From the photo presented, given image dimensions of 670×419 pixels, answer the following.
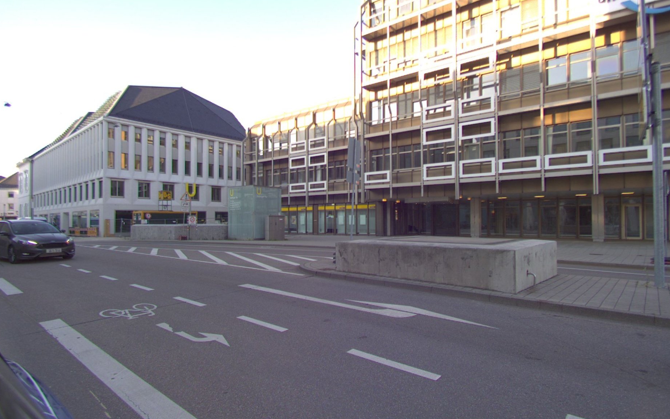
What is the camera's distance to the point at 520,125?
23363mm

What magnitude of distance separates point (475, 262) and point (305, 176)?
110 feet

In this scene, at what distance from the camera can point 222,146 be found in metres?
51.6

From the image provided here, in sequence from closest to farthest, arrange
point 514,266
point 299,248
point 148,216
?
point 514,266 < point 299,248 < point 148,216

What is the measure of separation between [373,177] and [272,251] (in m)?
13.9

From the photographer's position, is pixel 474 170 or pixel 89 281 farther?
pixel 474 170

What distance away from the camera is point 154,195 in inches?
1731

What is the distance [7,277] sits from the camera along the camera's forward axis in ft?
30.0

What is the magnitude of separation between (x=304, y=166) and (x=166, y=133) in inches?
828

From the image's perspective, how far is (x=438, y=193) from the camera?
26396 mm

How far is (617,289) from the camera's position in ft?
21.3

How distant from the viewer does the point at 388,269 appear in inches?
295

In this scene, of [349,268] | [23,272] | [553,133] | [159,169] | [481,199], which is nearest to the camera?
[349,268]

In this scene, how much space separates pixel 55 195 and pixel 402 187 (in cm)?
5545

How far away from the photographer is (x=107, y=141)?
132 feet

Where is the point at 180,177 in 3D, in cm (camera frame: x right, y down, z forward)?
(-2014, -404, 4653)

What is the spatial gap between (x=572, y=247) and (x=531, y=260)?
17.3 metres

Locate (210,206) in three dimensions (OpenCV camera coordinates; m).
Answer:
(-17.30, -0.38, 49.69)

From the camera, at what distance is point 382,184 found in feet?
95.3

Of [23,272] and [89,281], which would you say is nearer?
[89,281]

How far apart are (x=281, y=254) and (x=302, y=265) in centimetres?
489

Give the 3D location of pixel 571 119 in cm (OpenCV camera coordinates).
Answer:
(1398, -514, 2172)
